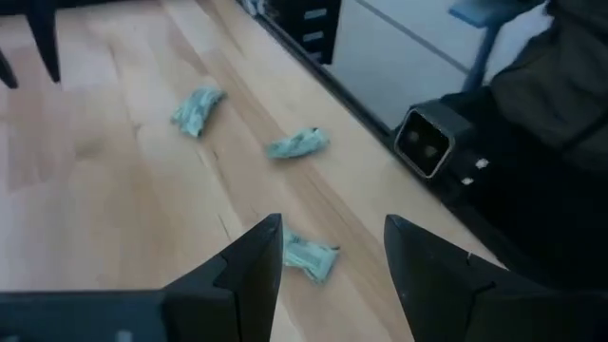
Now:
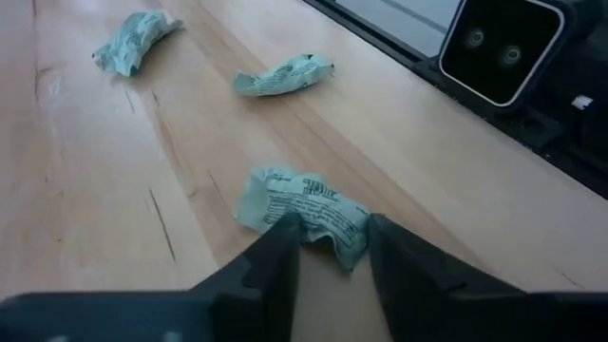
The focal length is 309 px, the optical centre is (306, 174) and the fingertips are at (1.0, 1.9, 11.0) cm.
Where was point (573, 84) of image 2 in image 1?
[463, 171]
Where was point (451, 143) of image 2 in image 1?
[398, 198]
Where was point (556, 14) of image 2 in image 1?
[447, 138]
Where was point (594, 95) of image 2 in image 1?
[472, 178]
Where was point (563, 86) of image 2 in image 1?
[458, 171]
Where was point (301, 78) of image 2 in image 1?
[308, 146]
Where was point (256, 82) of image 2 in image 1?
[279, 148]
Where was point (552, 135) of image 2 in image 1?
[455, 195]
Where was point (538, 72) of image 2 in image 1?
[443, 164]
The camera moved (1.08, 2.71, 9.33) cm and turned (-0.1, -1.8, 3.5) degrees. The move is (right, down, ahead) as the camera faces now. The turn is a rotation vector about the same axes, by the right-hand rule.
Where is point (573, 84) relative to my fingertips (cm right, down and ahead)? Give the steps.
Match in image 1: (463, 171)
Lens distortion: small
Without the rotation = (463, 171) rotated by (0.1, 1.8, -3.5) degrees = (475, 160)
Disparity in x = 475 - 573 = -98 px
Pixels from centre = 475 - 306 = 169 px
Depth = (focal length * move right - pixels from centre * move ahead) / disparity = (309 * 1.08 - 169 * 9.33) / (-98) = (333.72 - 1576.77) / (-98) = -1243.05 / (-98) = 12.7 cm
Right of the camera ~ 11.1 cm
Down from the camera ~ -3.8 cm
Offset = (right, down, depth) - fingertips = (11.1, -3.8, 12.7) - (1.0, 1.9, 11.0) = (10.1, -5.7, 1.7) cm
Between the fingers? no
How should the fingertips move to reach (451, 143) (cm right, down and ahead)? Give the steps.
Match in image 1: (398, 198)
Lens distortion: small
Without the rotation = (398, 198) rotated by (0.1, 1.8, -3.5) degrees = (410, 192)
Disparity in y = 192 - 143 = 49 px
Pixels from centre = 192 - 174 = 18 px
Depth = (focal length * move down - pixels from centre * move ahead) / disparity = (309 * 2.71 - 18 * 9.33) / 49 = (837.39 - 167.94) / 49 = 669.45 / 49 = 13.7 cm
Right of the camera = (x - centre x) * depth / focal length = (451 - 306) * 13.7 / 309 = 6.4 cm
Down from the camera = (y - centre y) * depth / focal length = (143 - 174) * 13.7 / 309 = -1.4 cm
Offset = (right, down, depth) - fingertips = (6.4, -1.4, 13.7) - (1.0, 1.9, 11.0) = (5.4, -3.3, 2.7) cm
Between the fingers? no
